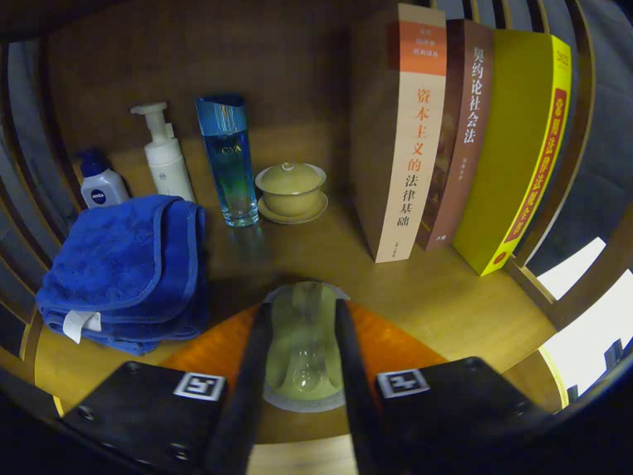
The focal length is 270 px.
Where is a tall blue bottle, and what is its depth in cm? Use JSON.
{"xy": [226, 160], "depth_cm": 28.5}
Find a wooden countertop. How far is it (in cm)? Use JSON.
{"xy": [442, 297], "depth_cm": 21.9}
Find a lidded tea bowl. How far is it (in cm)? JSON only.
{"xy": [291, 192], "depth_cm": 29.4}
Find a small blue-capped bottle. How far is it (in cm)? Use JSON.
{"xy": [100, 185], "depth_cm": 28.1}
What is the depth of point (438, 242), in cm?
27.3
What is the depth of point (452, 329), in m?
0.186
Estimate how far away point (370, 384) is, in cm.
6.3
